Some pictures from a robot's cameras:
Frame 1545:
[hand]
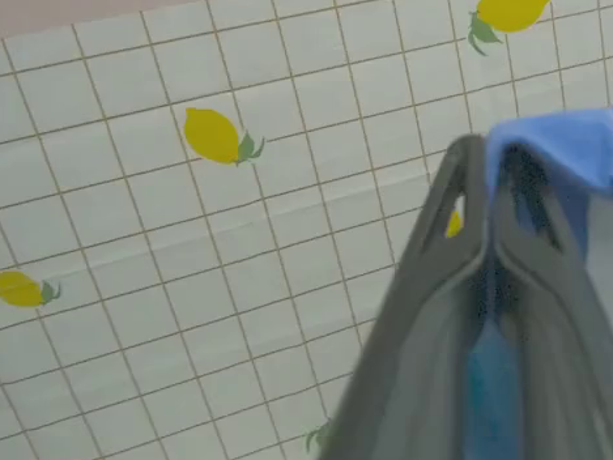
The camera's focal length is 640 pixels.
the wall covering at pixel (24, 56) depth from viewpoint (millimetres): 526
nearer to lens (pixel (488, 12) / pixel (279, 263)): pixel (488, 12)
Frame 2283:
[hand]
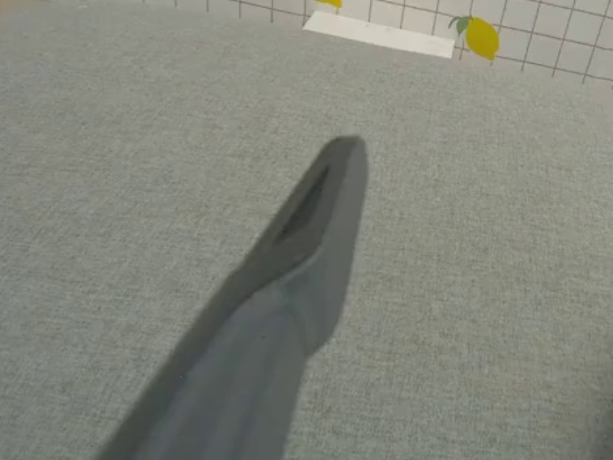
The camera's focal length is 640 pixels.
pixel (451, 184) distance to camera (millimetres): 321
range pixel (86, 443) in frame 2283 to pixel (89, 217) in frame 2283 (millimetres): 105
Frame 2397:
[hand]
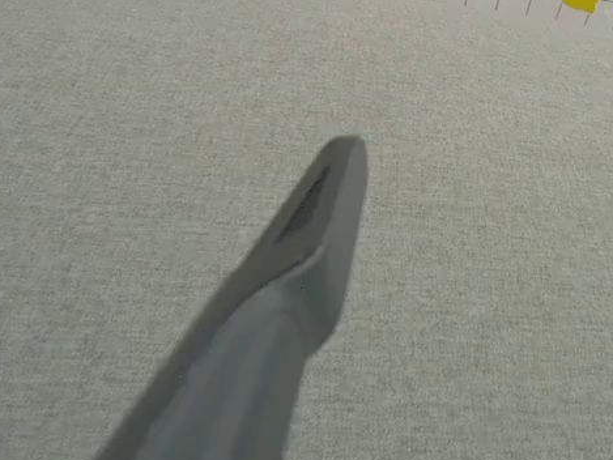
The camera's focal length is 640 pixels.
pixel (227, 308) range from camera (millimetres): 83
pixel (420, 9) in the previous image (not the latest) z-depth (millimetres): 916
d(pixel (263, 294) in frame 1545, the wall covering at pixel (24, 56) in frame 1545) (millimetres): 278
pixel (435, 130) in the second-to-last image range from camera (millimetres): 359
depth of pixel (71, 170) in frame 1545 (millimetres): 566
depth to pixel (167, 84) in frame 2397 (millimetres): 304
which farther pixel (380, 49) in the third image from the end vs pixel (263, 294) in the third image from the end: pixel (263, 294) in the third image from the end
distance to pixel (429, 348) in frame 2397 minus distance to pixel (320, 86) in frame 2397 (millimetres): -96
